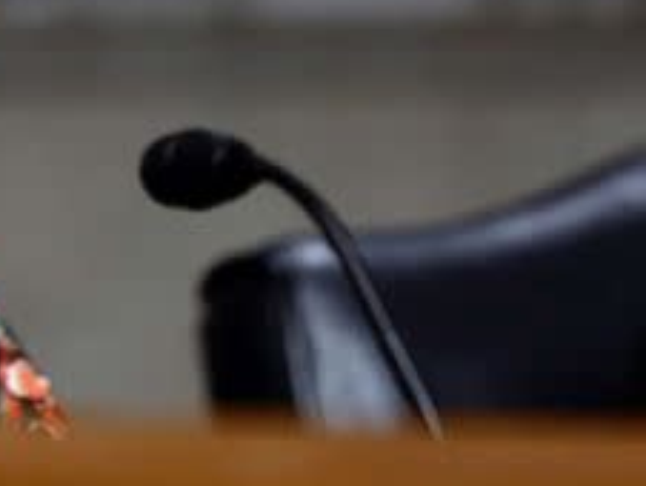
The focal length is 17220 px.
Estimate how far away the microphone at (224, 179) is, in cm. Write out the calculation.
Edges: (138, 163), (441, 421)
Physical span across the line of sight ≈ 12.0 cm
Span in pixels = √((441 − 138)² + (421 − 163)²) = 398 px
Distance = focal length × physical span / span in pixels = 17220 × 12.0 / 398 = 519.2 cm
